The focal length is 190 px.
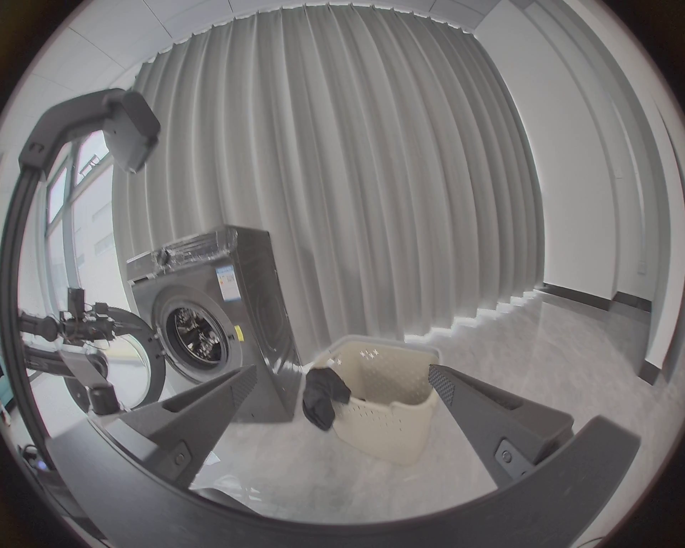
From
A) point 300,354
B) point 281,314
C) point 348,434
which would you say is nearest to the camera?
point 348,434

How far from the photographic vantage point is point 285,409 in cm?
64.2

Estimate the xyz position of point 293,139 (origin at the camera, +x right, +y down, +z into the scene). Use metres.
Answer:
(-0.265, -0.715, 0.838)

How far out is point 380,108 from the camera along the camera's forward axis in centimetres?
86.2

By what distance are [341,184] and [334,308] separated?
0.691 metres

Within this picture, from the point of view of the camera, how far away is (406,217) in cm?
100.5

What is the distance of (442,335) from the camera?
1.128 metres

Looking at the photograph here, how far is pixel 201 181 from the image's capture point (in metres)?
0.853

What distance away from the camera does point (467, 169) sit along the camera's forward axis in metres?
0.954

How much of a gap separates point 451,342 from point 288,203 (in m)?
1.286

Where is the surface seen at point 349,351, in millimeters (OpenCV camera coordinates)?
(26, 307, 694)

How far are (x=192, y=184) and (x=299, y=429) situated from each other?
4.623 ft

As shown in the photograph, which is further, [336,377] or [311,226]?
[311,226]

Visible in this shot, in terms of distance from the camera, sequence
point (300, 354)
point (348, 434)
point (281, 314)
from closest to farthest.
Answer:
point (348, 434) < point (281, 314) < point (300, 354)

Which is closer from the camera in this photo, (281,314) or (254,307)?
(254,307)

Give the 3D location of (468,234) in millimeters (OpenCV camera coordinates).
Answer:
(817, -258, 1056)

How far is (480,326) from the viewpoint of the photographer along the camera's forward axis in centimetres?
110.6

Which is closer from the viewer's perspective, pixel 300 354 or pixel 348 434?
pixel 348 434

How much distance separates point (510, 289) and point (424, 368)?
1257 millimetres

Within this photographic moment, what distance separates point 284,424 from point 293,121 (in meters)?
1.497

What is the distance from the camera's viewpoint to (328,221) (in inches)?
39.89

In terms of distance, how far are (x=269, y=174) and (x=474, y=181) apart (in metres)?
1.277

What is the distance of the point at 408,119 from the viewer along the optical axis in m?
0.894
